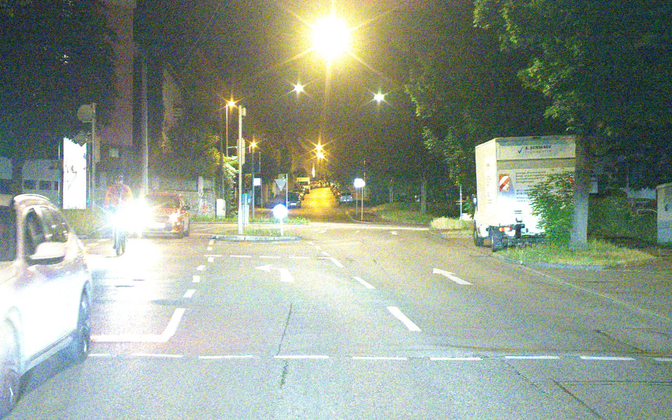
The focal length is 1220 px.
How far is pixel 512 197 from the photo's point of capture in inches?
1241

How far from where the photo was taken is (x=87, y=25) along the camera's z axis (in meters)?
50.6

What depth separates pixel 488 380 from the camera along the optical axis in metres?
10.2

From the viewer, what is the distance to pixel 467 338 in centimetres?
1327

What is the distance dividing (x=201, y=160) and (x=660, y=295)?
56.7 meters

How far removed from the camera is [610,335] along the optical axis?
14.0m

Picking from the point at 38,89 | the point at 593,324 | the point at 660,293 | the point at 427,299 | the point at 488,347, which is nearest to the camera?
the point at 488,347

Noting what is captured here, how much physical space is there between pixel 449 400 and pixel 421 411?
0.42m

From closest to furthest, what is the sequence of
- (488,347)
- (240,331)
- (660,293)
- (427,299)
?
(488,347) → (240,331) → (427,299) → (660,293)

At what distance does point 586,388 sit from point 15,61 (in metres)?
42.3

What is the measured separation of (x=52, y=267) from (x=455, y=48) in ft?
115

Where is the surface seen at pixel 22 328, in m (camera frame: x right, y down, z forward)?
(-2.16, 0.81, 8.41)

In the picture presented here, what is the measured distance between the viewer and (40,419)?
8.35 m

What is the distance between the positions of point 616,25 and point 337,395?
2066cm

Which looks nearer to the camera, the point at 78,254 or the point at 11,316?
the point at 11,316

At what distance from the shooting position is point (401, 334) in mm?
13589

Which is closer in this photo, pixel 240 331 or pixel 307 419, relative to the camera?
pixel 307 419

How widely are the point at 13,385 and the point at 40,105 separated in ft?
136

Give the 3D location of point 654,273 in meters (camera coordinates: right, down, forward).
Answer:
(6.14, 1.21, 23.55)

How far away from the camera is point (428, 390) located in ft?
31.8

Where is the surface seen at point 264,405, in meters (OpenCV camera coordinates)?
(-0.53, 1.42, 8.95)

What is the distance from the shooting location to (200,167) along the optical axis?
2880 inches

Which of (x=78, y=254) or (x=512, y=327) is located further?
(x=512, y=327)
